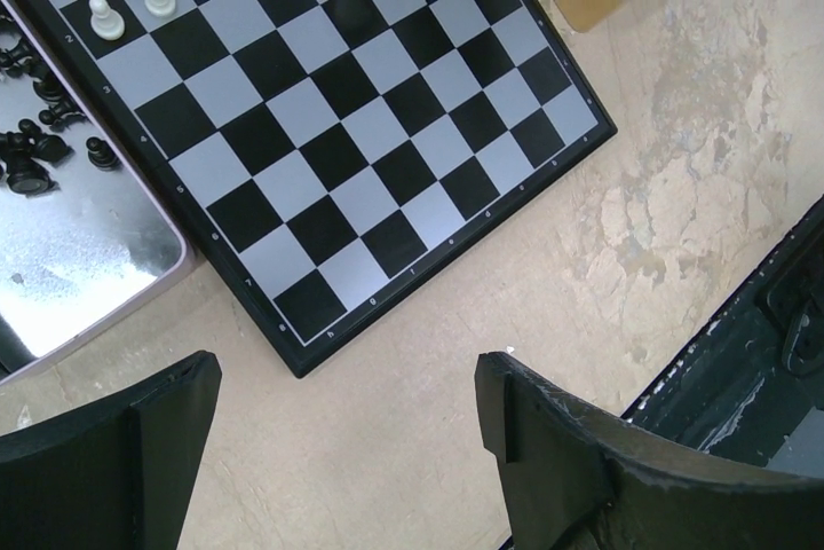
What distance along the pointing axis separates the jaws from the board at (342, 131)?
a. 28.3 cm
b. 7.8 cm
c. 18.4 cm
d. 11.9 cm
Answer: c.
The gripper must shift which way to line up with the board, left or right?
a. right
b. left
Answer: b.
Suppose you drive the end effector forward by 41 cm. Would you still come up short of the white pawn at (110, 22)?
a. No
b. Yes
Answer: a.
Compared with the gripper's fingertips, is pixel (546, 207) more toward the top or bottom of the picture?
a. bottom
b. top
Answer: b.
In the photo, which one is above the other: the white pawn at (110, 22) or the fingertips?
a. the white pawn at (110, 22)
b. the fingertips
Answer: a.
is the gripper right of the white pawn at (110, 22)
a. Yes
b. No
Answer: a.
